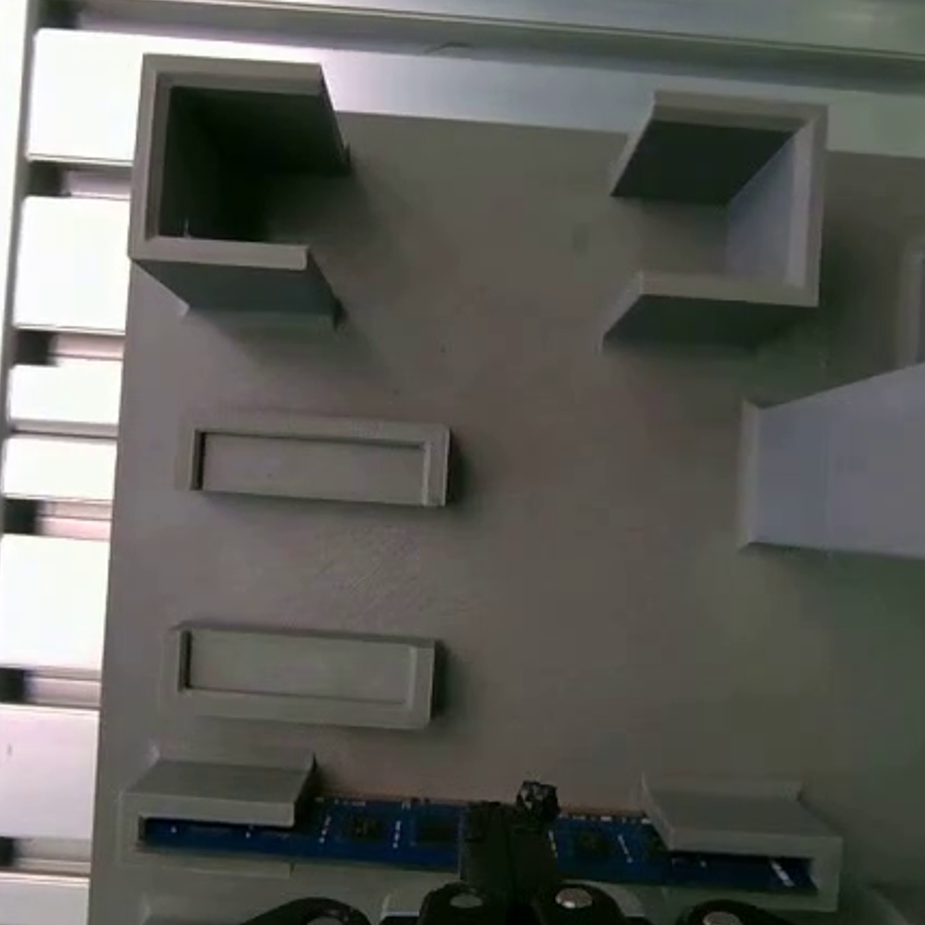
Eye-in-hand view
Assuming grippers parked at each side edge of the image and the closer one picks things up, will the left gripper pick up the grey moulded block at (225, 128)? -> Yes.
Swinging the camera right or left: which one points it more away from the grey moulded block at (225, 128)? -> Right.
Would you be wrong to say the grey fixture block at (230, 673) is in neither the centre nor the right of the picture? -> No.
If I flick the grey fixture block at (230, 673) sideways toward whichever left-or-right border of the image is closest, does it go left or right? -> Left.
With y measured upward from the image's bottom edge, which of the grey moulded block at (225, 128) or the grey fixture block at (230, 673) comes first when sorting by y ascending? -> The grey fixture block.
